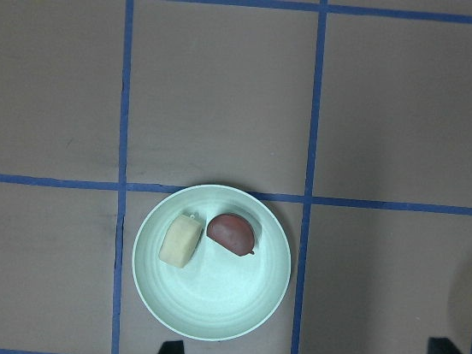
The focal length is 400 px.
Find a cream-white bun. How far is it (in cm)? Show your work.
Pixel: (180, 240)
Endpoints: (169, 264), (193, 216)
Size in the image = sqrt((193 - 169)**2 + (264 - 216)**2) = 54 px
Physical size ~ 6.6 cm
Distance from the camera = focal length * physical size / size in the image = 400 * 6.6 / 54 = 48.9 cm
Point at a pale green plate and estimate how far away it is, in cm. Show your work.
Pixel: (211, 317)
Endpoints: (132, 262), (291, 262)
Size in the image = 291 - 132 = 159 px
Physical size ~ 20.1 cm
Distance from the camera = focal length * physical size / size in the image = 400 * 20.1 / 159 = 50.6 cm
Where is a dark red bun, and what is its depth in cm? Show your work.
Pixel: (232, 235)
Endpoints: (213, 219), (253, 246)
Size in the image = sqrt((253 - 213)**2 + (246 - 219)**2) = 48 px
Physical size ~ 5.9 cm
Distance from the camera = focal length * physical size / size in the image = 400 * 5.9 / 48 = 49.2 cm
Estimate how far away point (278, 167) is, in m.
0.51
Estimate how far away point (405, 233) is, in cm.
52.0
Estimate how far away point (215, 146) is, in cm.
51.1
